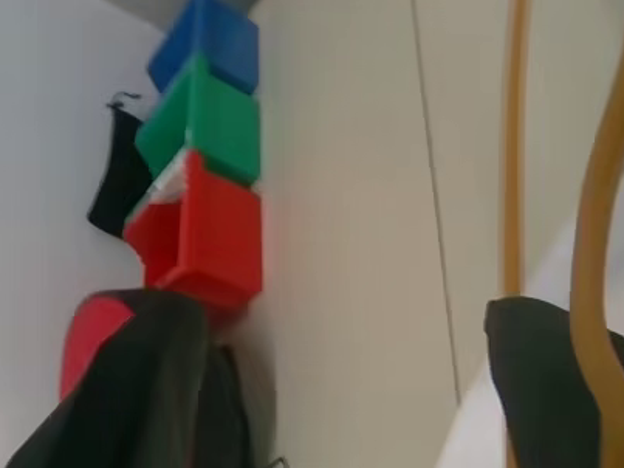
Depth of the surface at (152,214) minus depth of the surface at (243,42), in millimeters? -92 mm
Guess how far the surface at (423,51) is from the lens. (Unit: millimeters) 423 mm
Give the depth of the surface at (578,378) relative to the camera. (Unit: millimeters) 71 mm
